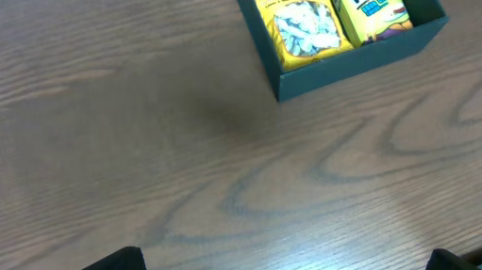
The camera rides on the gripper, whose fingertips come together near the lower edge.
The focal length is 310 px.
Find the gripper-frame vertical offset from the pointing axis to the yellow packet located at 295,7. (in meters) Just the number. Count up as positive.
0.073
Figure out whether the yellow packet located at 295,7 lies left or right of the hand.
right
